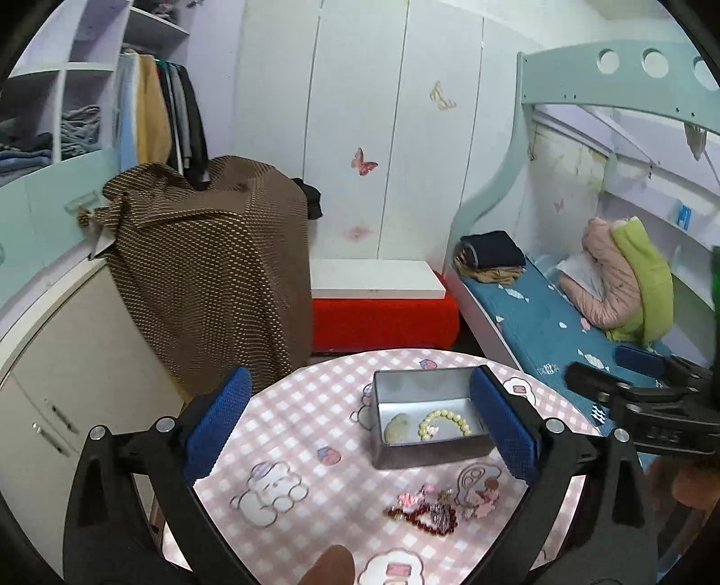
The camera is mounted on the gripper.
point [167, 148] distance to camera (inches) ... 27.2
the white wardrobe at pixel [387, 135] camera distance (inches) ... 44.0
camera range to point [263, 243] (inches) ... 23.9
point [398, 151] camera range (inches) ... 45.8
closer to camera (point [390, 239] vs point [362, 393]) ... point [362, 393]
